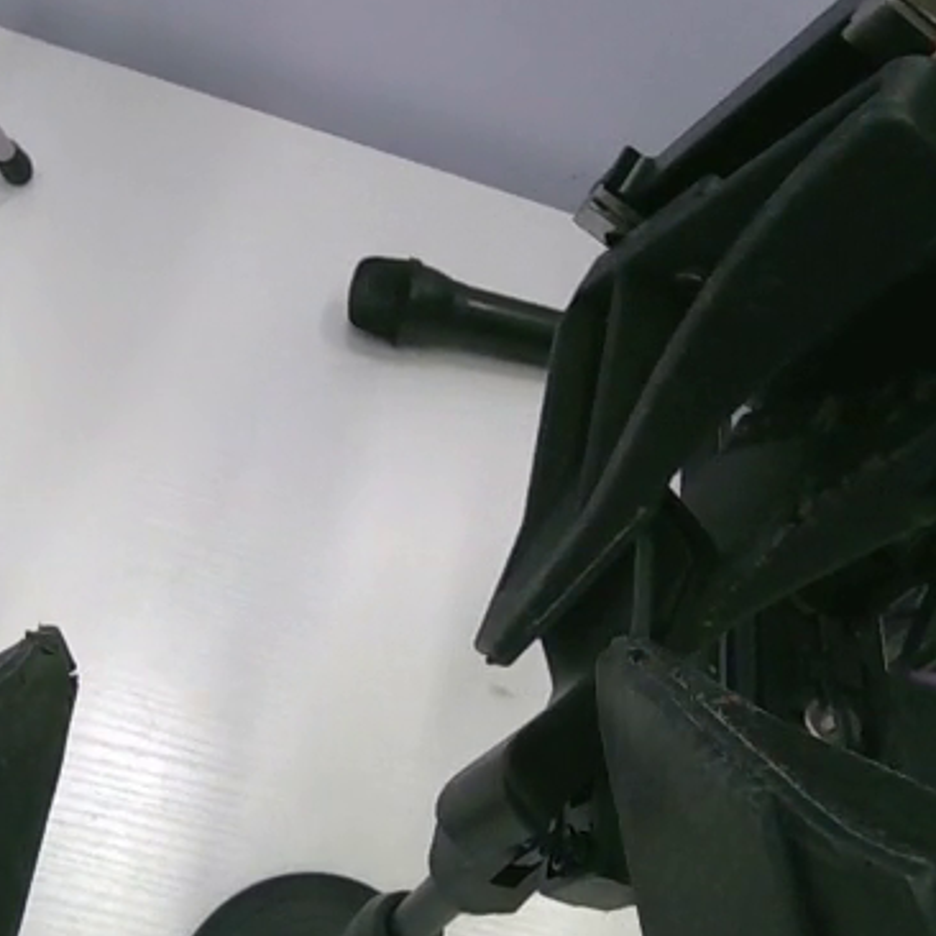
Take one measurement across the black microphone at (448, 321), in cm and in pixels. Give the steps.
Real size ≈ 3.9 cm
Edge pixels: (440, 349), (460, 283)
Size in pixels = √((460 − 440)² + (349 − 283)²) = 69 px
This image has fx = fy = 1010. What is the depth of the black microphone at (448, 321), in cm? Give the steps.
Distance from the camera = focal length × real size / size in pixels = 1010 × 3.9 / 69 = 57.1 cm
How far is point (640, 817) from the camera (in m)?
0.128
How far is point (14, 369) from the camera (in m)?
0.520
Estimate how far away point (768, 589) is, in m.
0.175
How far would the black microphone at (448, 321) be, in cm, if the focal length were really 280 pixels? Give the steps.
Distance from the camera = focal length × real size / size in pixels = 280 × 3.9 / 69 = 15.8 cm
